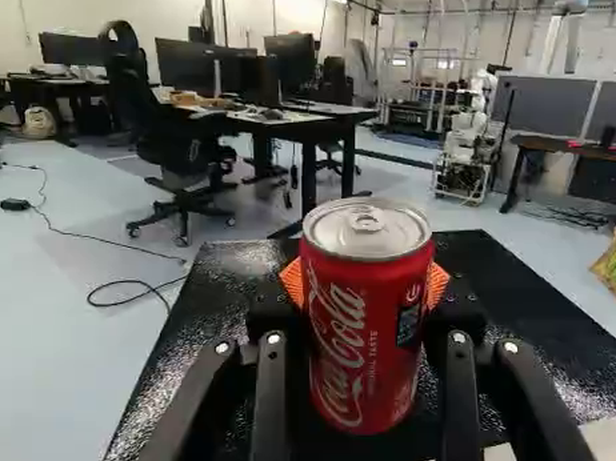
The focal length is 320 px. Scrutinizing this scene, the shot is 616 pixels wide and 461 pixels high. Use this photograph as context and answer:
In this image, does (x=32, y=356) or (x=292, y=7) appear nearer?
(x=32, y=356)

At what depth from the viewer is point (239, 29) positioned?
603.4 centimetres

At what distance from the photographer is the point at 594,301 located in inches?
59.98

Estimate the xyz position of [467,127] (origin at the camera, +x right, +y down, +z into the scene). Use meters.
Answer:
(1.413, -0.920, 2.591)

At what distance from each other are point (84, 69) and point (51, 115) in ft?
2.799

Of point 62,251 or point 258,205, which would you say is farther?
point 258,205

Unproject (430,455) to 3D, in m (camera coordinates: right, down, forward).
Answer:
(0.088, 0.163, 0.228)

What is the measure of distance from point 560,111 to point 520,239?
4.735ft

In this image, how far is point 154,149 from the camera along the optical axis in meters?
2.012

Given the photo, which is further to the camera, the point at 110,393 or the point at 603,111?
the point at 603,111

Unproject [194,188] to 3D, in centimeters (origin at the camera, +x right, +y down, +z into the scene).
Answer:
(-93.9, -36.4, 289.1)

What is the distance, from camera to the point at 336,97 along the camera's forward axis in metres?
2.852

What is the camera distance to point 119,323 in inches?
61.19

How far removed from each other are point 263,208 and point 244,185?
24.46 inches

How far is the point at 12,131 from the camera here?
485.5 centimetres

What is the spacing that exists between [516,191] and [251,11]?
5.816 m

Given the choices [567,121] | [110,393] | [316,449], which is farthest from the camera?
[567,121]

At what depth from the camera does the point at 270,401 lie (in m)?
0.110

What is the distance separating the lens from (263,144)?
3476mm

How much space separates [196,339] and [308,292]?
0.257 metres

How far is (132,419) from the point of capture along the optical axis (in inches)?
10.84

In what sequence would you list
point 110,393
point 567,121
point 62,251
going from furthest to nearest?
point 567,121
point 62,251
point 110,393

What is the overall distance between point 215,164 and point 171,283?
2.736 ft
